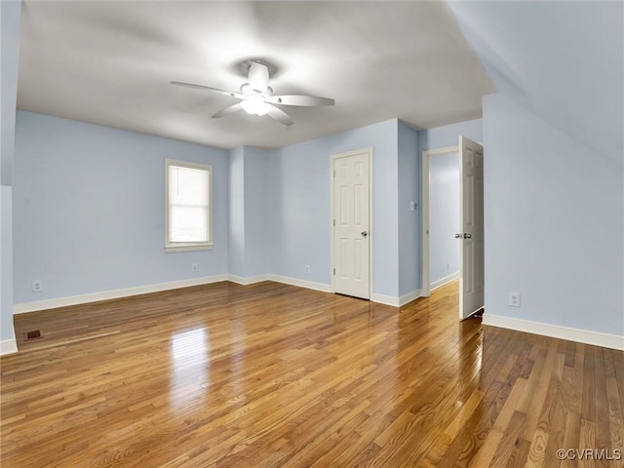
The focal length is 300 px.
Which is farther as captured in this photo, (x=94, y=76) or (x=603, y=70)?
(x=94, y=76)

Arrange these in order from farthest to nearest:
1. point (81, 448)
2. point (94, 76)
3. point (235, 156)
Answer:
point (235, 156) → point (94, 76) → point (81, 448)

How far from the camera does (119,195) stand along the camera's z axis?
15.3 ft

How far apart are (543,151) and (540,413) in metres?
2.45

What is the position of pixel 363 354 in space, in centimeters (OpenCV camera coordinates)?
(45, 105, 264)

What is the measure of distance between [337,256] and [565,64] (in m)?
3.69

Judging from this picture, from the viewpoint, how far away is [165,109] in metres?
3.78

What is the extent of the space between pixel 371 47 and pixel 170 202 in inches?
164

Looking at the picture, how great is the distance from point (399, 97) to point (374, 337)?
261 centimetres

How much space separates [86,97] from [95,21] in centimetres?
163

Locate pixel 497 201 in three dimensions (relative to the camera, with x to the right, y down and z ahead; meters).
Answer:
(2.03, -0.36, 3.33)

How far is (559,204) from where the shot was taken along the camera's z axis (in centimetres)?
296

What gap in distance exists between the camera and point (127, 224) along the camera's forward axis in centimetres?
473

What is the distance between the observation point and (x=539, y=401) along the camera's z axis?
1.91 meters

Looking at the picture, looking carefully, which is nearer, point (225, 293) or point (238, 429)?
point (238, 429)

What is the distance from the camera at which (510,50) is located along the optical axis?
1.86 m

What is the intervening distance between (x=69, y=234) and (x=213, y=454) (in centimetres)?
410

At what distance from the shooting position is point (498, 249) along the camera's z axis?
3.32m

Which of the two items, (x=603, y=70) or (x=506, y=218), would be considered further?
(x=506, y=218)

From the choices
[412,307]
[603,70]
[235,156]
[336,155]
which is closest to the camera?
[603,70]

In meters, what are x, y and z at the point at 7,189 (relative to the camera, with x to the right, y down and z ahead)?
(-2.76, -0.40, 2.76)

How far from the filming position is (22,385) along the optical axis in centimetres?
216

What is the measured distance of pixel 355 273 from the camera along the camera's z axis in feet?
15.3
